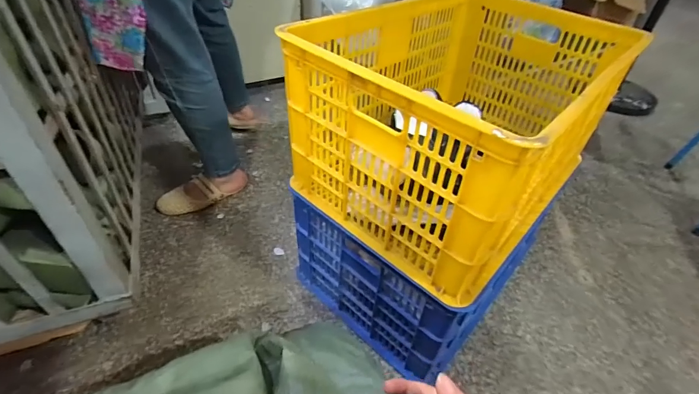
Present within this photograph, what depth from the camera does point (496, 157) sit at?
1.222 feet

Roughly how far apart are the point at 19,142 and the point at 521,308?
96.8cm

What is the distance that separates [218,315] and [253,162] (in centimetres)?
56.9

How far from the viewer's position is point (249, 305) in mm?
870

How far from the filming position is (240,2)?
152.4cm

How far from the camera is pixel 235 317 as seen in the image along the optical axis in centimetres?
84.7

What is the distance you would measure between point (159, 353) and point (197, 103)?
55.4cm

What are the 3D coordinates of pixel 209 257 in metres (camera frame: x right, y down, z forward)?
(-0.357, 0.153, 0.968)

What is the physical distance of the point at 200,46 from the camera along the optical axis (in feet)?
2.776

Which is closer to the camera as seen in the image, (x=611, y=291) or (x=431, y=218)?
(x=431, y=218)

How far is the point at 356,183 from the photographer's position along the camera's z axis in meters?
0.581

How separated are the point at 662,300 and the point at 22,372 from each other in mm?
1428

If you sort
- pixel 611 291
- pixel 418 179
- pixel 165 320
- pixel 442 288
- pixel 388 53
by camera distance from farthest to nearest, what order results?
pixel 611 291 → pixel 165 320 → pixel 388 53 → pixel 442 288 → pixel 418 179

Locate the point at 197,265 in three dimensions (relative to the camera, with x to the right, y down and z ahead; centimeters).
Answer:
(-37.7, 17.1, 94.7)

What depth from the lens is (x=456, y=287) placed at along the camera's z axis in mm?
537

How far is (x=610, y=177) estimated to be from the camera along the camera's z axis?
4.800ft

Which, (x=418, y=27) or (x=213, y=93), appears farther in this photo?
(x=213, y=93)

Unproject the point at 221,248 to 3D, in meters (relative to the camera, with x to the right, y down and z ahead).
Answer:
(-0.333, 0.135, 0.989)

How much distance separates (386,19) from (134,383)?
0.730m

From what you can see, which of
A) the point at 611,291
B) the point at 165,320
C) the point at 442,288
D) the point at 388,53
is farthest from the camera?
the point at 611,291

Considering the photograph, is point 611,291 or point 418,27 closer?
point 418,27

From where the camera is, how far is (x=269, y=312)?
0.855m

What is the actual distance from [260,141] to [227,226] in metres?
0.435
